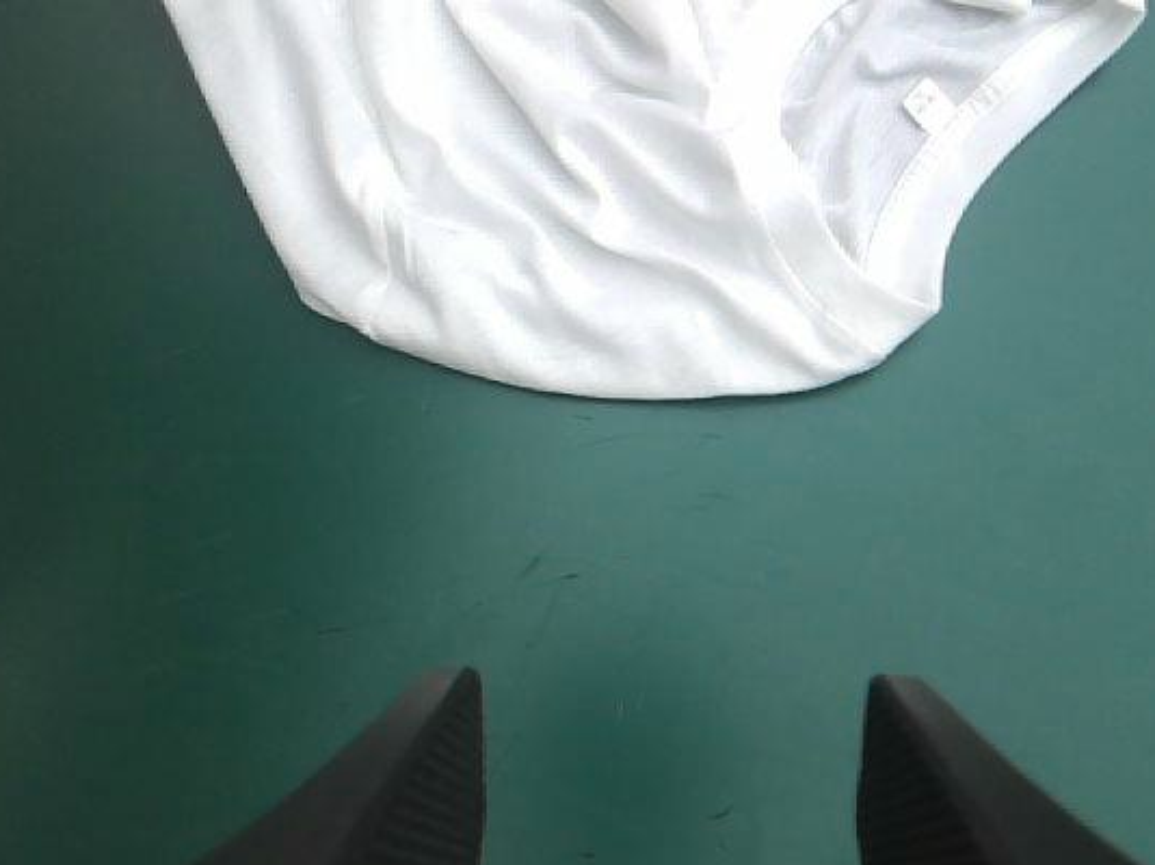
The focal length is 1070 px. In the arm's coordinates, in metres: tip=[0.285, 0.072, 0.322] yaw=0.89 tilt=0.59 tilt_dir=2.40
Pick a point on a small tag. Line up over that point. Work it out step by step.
Small tag: at (915, 98)
Spot straight below the gripper: (629, 726)
Offset right in the image: about 0.101 m
Offset up in the image: about 0.231 m
Image right, in the arm's axes = (cos(yaw), sin(yaw)) = (cos(0.89), sin(0.89)) = (0.629, 0.777)
Image up, in the arm's axes = (-sin(yaw), cos(yaw)) = (-0.777, 0.629)
Move = offset right * image right + offset up * image up = 0.101 * (0.629, 0.777) + 0.231 * (-0.777, 0.629) = (-0.116, 0.224) m
New position = tip + move = (0.285, 0.072) + (-0.116, 0.224) = (0.169, 0.296) m
Distance to move = sqrt((-0.116)^2 + 0.224^2) = 0.252 m
Lined up before the move (within 0.02 m)? 0.252 >= 0.02, so no
